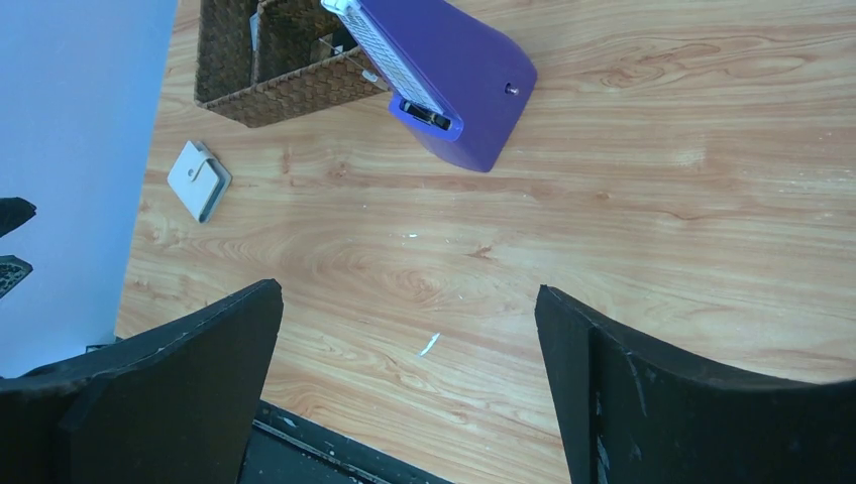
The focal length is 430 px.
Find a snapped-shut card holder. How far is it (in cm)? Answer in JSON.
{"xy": [197, 178], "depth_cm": 58.5}
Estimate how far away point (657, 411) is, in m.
0.070
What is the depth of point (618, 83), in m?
0.352
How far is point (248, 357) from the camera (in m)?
0.122
